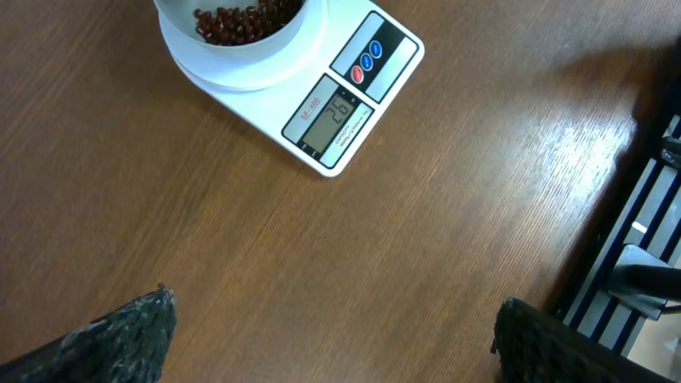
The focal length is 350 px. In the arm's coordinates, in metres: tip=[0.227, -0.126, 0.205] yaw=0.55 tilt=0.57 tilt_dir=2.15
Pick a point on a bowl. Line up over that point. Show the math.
Bowl: pixel (253, 51)
Spot straight below the gripper: (345, 257)
Offset right in the image ≈ -0.067 m
Offset up in the image ≈ 0.156 m
Image right, in the arm's axes = (cos(yaw), sin(yaw)) = (cos(0.55), sin(0.55)) = (0.853, 0.523)
Image up, in the arm's axes = (-sin(yaw), cos(yaw)) = (-0.523, 0.853)
Move = offset right × image right + offset up × image up = -0.067 × (0.853, 0.523) + 0.156 × (-0.523, 0.853) = (-0.139, 0.098) m
Goal = tip + move = (0.227, -0.126) + (-0.139, 0.098) = (0.088, -0.028) m
Distance to move = √((-0.139)² + 0.098²) = 0.170 m
Lined up already (within 0.02 m)? 0.170 ≥ 0.02, so no
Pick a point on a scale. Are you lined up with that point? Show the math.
Scale: pixel (313, 92)
Spot straight below the gripper: (345, 257)
Offset right in the image ≈ -0.028 m
Offset up in the image ≈ 0.145 m
Image right, in the arm's axes = (cos(yaw), sin(yaw)) = (cos(0.55), sin(0.55)) = (0.853, 0.523)
Image up, in the arm's axes = (-sin(yaw), cos(yaw)) = (-0.523, 0.853)
Move = offset right × image right + offset up × image up = -0.028 × (0.853, 0.523) + 0.145 × (-0.523, 0.853) = (-0.100, 0.109) m
Goal = tip + move = (0.227, -0.126) + (-0.100, 0.109) = (0.127, -0.017) m
Distance to move = √((-0.100)² + 0.109²) = 0.148 m
Lined up (within 0.02 m)? 0.148 ≥ 0.02, so no
